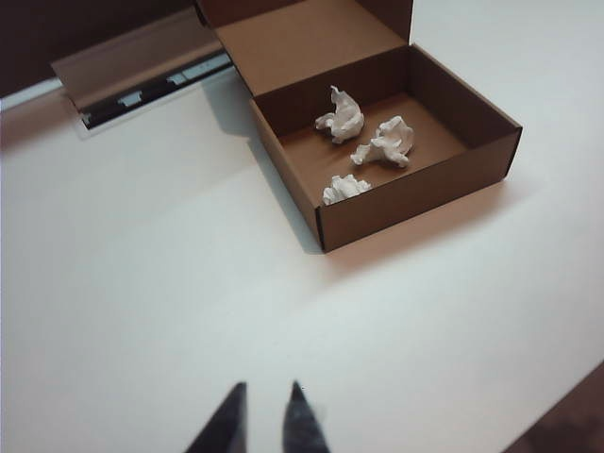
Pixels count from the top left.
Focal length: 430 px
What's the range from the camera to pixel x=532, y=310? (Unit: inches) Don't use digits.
Thirteen inches
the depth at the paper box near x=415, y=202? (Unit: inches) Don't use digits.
Sixteen inches
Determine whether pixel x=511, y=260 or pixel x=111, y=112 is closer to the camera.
Pixel x=511, y=260
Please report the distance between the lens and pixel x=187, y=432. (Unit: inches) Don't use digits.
Twelve inches
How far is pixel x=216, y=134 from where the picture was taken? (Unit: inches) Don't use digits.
Twenty-one inches
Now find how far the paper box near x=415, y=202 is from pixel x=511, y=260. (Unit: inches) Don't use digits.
Four inches
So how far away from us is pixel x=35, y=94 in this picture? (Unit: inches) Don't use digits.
Twenty-five inches
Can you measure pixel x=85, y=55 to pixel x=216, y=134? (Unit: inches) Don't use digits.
Ten inches
